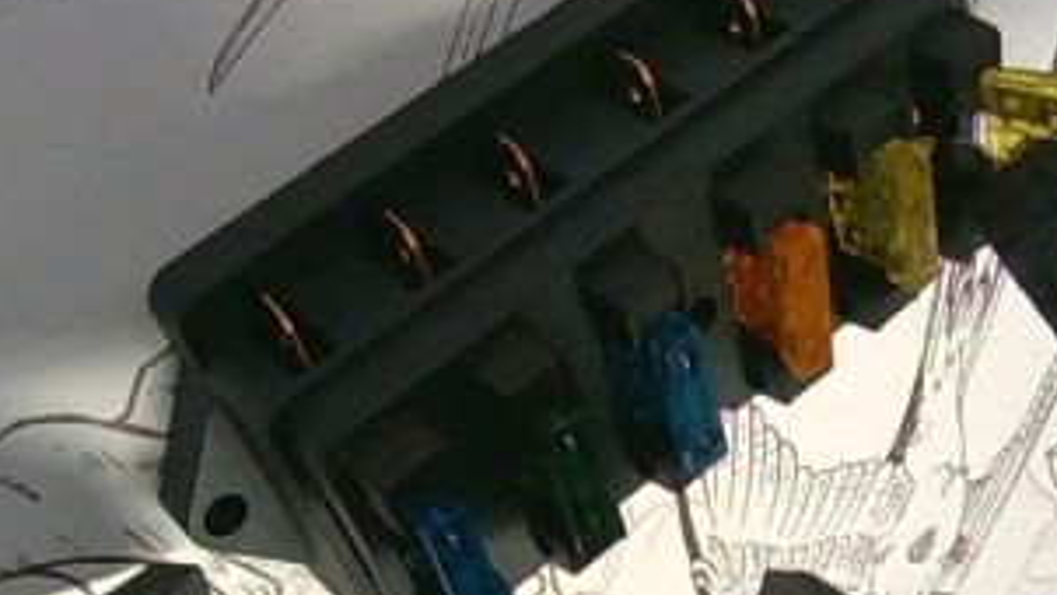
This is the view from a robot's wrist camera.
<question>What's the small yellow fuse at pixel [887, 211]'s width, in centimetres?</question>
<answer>1.1 centimetres.</answer>
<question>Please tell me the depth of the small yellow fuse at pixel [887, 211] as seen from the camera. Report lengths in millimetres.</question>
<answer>154 millimetres.</answer>
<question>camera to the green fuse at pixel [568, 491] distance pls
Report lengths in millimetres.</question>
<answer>141 millimetres.</answer>
